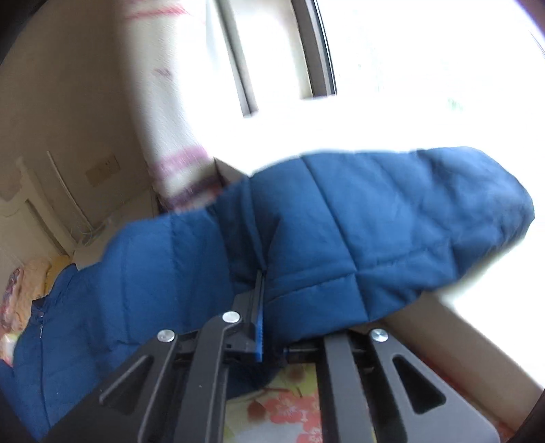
> Less than 40 cm from the camera: is that where pixel <122, 124> is?
nope
> Less than 17 cm from the camera: is that where pixel <395, 235> is?
yep
> Less than 3 cm from the camera: is that where pixel <386, 350> is?
nope
> Less than 20 cm from the camera: is that where pixel <157, 246> is?
yep
